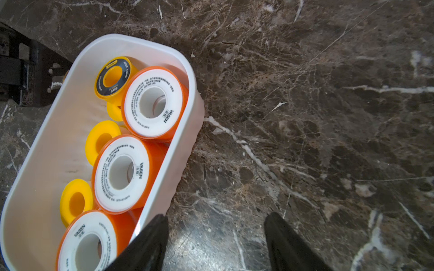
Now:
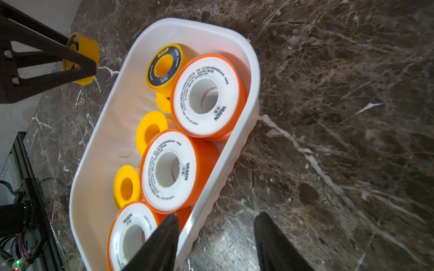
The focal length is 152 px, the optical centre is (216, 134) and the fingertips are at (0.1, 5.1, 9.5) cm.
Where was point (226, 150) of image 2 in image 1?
[172, 146]
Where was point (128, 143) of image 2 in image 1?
[77, 156]
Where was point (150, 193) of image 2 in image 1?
[105, 198]
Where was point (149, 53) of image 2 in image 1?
[97, 65]
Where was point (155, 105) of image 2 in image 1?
[106, 115]
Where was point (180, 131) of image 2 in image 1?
[133, 136]
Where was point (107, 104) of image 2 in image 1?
[48, 116]
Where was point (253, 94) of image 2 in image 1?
[191, 98]
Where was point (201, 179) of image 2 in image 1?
[155, 176]
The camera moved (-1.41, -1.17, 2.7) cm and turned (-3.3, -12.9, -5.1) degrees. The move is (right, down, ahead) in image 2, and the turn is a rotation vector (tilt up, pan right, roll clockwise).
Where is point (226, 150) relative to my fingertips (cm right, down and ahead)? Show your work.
In image 1: (172, 146)
Lens distortion: small
With the camera's turn undone = (172, 146) rotated by (3.3, 12.9, 5.1) degrees = (207, 135)
Disparity in x = 207 − 226 = -19 px
Pixels from centre = 207 − 216 = -9 px
Depth = (focal length × move right − pixels from centre × move ahead) ÷ disparity = (152 × (-1.41) − (-9) × 2.7) ÷ (-19) = (-214.32 − (-24.3)) ÷ (-19) = -190.02 ÷ (-19) = 10.0 cm
Right of the camera = (x − centre x) × depth ÷ focal length = (226 − 216) × 10.0 ÷ 152 = 0.7 cm
Down from the camera = (y − centre y) × depth ÷ focal length = (150 − 134) × 10.0 ÷ 152 = 1.1 cm
Offset = (right, down, depth) − fingertips = (0.7, 1.1, 10.0) − (0.1, 5.1, 9.5) = (0.6, -4.0, 0.5) cm
Would the fingertips close on that exact spot? no
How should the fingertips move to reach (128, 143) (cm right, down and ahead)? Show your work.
In image 1: (77, 156)
Lens distortion: small
With the camera's turn undone = (77, 156) rotated by (3.3, 12.9, 5.1) degrees = (129, 135)
Disparity in y = 135 − 143 = -8 px, too small to triangulate
Depth ≈ 21.7 cm
Right of the camera = (x − centre x) × depth ÷ focal length = (128 − 216) × 21.7 ÷ 152 = -12.6 cm
Down from the camera = (y − centre y) × depth ÷ focal length = (143 − 134) × 21.7 ÷ 152 = 1.3 cm
Offset = (right, down, depth) − fingertips = (-12.6, 1.3, 21.7) − (0.1, 5.1, 9.5) = (-12.7, -3.8, 12.2) cm
Would the fingertips close on that exact spot? no
